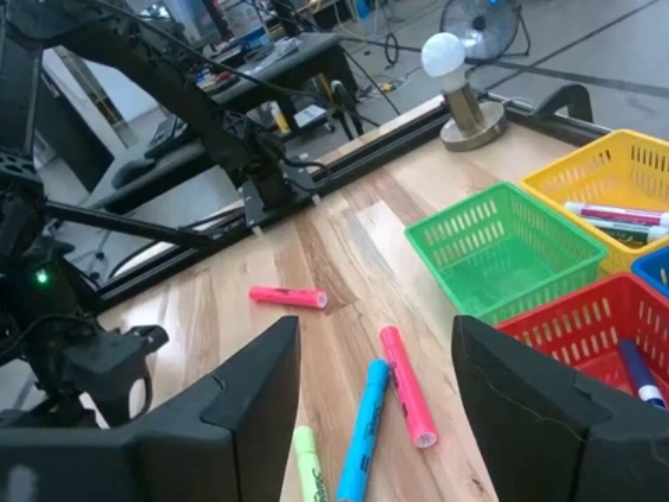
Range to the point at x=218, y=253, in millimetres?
737

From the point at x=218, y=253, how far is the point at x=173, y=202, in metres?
0.496

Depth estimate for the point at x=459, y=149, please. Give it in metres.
0.657

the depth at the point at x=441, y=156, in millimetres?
673

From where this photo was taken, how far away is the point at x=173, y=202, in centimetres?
116.1

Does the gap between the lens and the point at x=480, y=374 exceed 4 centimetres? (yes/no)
yes

